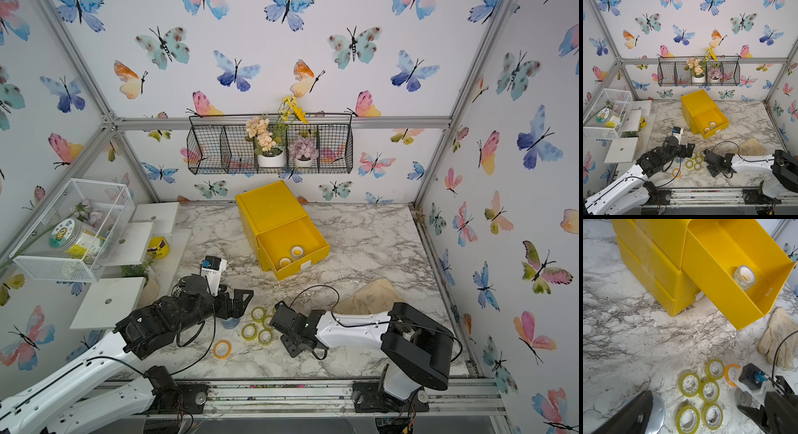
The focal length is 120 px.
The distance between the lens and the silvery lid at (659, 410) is 6.8 inches.
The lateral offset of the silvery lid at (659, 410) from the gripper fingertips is 2.8 inches left.
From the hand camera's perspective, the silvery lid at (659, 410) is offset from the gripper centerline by 3.4 inches down.
